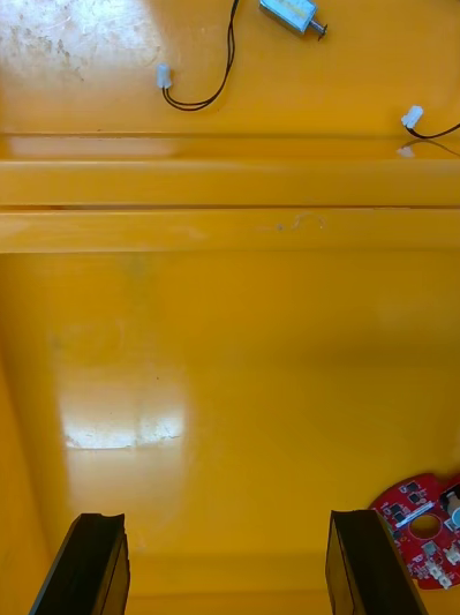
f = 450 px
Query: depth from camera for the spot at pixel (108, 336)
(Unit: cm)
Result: 23.9 cm
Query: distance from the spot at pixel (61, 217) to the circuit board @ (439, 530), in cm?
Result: 29.3 cm
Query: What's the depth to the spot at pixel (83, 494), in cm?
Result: 28.1 cm
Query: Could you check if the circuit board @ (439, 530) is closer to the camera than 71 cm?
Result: Yes
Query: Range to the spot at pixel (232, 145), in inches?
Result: 7.8 in
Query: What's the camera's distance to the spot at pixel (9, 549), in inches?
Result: 9.4 in
